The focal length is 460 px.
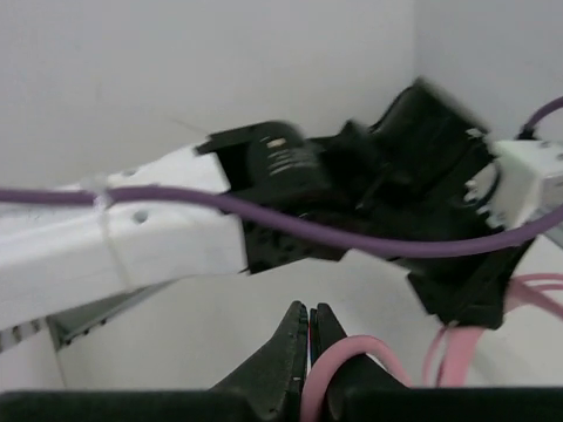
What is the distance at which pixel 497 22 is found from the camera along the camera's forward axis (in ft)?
2.142

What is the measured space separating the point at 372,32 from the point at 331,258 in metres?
0.618

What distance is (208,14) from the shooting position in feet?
2.065

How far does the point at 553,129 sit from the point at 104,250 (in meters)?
0.650

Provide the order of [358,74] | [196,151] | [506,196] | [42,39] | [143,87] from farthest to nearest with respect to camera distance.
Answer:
[358,74] > [143,87] > [42,39] > [506,196] > [196,151]

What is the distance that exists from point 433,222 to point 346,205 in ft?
0.252

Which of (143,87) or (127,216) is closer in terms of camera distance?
(127,216)

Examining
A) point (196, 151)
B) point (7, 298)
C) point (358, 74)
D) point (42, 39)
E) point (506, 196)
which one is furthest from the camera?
point (358, 74)

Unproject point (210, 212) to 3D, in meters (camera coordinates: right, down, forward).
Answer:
(-0.035, 0.001, 0.232)

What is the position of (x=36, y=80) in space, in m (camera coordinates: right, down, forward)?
(-0.289, -0.154, 0.575)

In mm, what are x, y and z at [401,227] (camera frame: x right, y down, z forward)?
(77, 11, 293)

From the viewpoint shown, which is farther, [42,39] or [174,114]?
[174,114]

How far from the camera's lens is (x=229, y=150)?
0.262 meters

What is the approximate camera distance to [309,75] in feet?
2.524

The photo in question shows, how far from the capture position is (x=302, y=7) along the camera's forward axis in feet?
2.265

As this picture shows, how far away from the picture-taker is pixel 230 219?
233mm

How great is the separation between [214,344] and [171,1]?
45.4 cm

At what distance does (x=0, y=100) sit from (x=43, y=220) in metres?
0.427

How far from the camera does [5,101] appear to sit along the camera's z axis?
22.47 inches

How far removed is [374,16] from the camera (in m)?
0.764

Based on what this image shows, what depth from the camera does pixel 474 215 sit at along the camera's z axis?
0.313m

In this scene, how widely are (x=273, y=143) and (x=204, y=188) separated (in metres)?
0.050

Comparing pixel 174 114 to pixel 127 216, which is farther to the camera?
pixel 174 114
